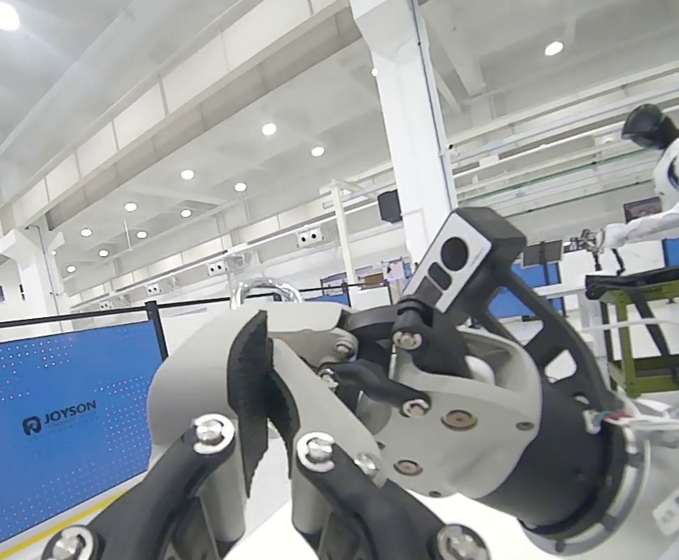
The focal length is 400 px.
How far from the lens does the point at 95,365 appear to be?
6.701 ft

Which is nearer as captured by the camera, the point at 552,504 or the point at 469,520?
the point at 552,504

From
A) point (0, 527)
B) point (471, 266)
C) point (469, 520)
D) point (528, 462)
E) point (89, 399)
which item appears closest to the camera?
point (528, 462)

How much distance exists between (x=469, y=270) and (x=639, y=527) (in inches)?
5.17

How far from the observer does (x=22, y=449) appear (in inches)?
62.97

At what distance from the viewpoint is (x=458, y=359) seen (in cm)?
15.2

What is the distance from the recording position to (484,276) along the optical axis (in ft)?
0.73

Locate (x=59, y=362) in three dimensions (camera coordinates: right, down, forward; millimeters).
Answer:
(-1470, 416, 1878)

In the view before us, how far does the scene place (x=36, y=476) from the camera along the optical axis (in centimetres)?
162.0

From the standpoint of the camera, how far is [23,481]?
155.9 centimetres

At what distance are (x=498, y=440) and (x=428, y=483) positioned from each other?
0.04m

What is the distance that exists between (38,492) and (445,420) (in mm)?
2300

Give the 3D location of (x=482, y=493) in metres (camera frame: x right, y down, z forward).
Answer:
(0.059, 0.086, 0.158)

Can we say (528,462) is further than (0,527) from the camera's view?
No

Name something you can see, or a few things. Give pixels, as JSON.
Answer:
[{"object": "shackle", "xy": [261, 288]}]

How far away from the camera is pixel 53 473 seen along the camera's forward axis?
168.8 cm

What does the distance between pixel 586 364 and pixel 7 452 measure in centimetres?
226.8

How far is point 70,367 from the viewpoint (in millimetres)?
1917
